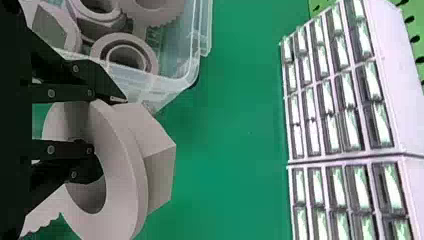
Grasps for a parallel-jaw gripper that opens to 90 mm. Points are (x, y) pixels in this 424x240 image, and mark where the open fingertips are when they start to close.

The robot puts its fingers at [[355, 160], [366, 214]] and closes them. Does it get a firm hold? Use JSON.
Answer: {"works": true}

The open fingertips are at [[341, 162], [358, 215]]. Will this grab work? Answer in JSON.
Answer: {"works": false, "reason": "slips"}

